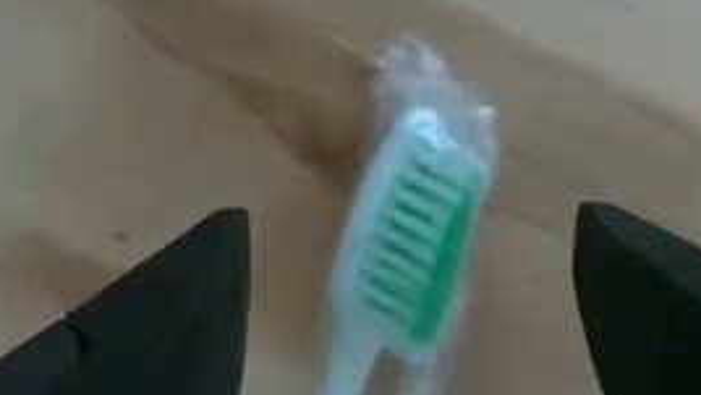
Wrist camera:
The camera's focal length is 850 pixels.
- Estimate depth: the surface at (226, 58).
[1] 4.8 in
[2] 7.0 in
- [1]
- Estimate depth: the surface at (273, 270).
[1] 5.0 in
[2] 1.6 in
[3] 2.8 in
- [1]
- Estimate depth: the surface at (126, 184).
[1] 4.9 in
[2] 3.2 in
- [1]
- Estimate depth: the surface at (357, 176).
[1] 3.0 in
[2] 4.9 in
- [2]
